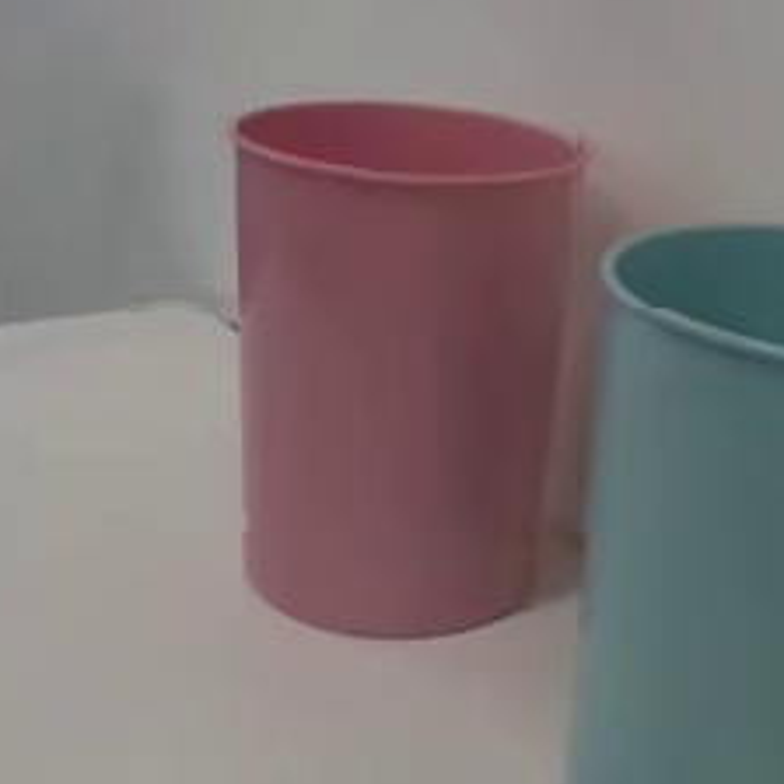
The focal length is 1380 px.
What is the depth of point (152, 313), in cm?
108.4
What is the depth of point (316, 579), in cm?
65.8
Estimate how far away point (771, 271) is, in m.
0.525
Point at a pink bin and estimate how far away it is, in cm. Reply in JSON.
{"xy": [400, 316], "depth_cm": 58.5}
